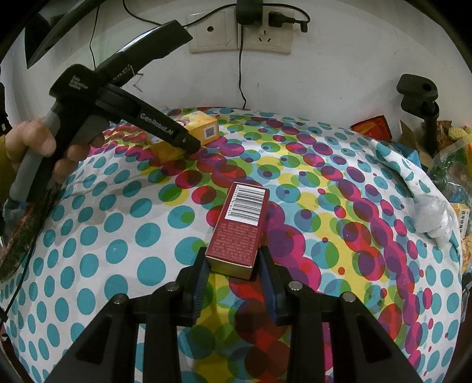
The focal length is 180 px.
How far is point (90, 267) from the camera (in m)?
0.119
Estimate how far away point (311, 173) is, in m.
0.187
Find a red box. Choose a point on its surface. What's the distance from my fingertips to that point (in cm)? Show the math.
Where the fingertips would meet: at (234, 253), depth ≈ 12.9 cm
Red box: at (239, 230), depth ≈ 10.8 cm
Ahead = object depth - fingertip depth = 10.8 - 12.9 = -2.1 cm
Right of the fingertips ≈ 0.3 cm
Down from the fingertips ≈ -2.0 cm
Straight-line distance = √(ahead² + right² + down²) = √((-2.1)² + 0.3² + (-2.0)²) = 2.9 cm
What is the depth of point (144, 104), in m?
0.108
